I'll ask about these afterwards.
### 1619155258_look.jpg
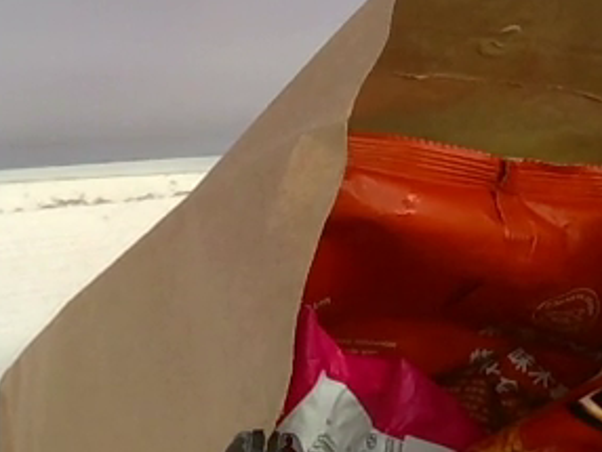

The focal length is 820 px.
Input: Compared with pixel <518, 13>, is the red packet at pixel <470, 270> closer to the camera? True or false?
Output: false
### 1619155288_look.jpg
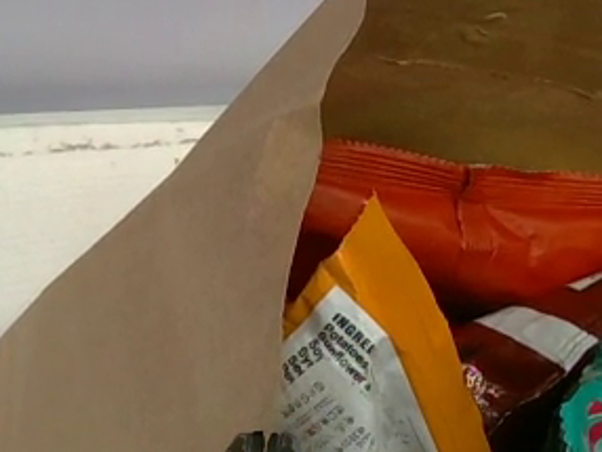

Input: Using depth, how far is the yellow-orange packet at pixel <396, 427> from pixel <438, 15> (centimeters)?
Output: Roughly 11.5 centimetres.
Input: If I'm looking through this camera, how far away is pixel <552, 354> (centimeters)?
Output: 24.1 centimetres, roughly.
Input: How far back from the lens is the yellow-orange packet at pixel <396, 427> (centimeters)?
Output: It's roughly 17.0 centimetres from the lens.
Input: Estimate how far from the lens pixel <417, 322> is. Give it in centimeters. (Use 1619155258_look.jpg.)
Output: 27.1 centimetres, roughly.
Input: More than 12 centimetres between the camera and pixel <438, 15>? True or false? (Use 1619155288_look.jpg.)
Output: true
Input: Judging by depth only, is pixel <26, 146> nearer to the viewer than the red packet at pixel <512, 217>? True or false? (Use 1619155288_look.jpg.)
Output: false
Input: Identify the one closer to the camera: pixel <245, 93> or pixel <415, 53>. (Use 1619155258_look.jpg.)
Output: Pixel <415, 53> is nearer.
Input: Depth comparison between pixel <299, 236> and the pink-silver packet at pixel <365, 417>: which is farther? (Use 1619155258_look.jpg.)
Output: The pink-silver packet at pixel <365, 417>, by depth.
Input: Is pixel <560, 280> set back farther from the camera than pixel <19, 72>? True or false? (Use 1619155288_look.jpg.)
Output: false
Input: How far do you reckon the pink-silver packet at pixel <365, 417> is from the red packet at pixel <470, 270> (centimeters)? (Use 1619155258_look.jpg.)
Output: I'd say 5.7 centimetres.
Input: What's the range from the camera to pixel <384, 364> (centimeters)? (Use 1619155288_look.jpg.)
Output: The camera is 15.9 centimetres from pixel <384, 364>.
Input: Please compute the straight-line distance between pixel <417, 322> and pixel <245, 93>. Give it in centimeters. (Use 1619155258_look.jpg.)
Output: ~25.2 centimetres
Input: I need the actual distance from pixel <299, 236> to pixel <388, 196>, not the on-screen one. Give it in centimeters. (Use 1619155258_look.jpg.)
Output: About 9.6 centimetres, straight-line.
